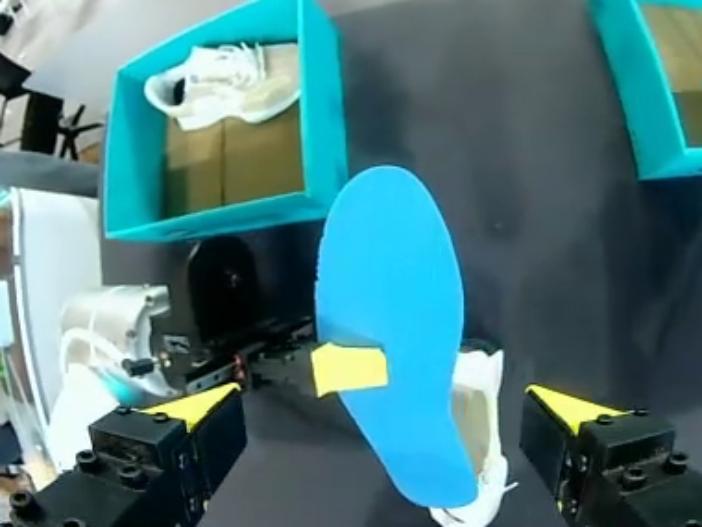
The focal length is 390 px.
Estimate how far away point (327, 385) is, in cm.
20.7
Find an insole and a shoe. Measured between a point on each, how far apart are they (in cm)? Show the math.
Insole: at (399, 326), depth: about 21.0 cm
Shoe: at (477, 442), depth: about 40.2 cm
Gap across the image: about 20.6 cm
Depth gap = 40.2 - 21.0 = 19.2 cm
Total distance = sqrt(gap across the image^2 + depth gap^2) = sqrt(20.6^2 + 19.2^2) = 28.2 cm
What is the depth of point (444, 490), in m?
0.23
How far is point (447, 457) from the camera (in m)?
0.22
